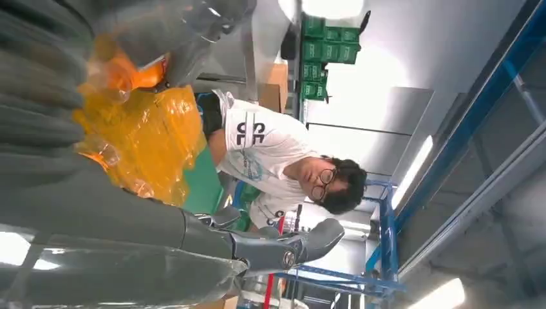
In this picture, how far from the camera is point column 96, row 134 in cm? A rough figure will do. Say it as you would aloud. Forty-three centimetres
